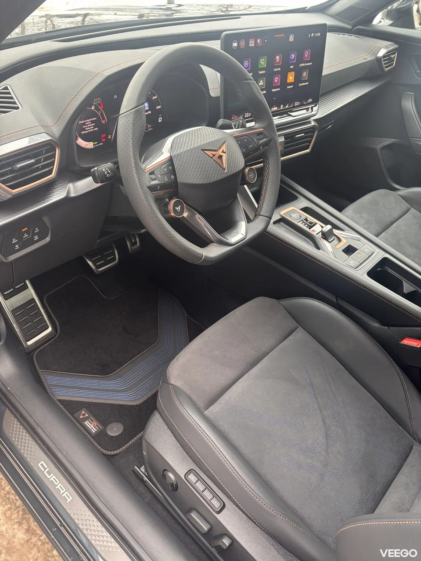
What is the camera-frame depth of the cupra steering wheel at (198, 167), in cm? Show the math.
Edge pixels: (198, 43), (198, 264)
Real size across the line of sight ≈ 39.4 cm
Apparent size = 264 - 43 = 221 px
Focal length ≈ 420 px
Depth = focal length · real size / apparent size = 420 · 39.4 / 221 = 74.9 cm
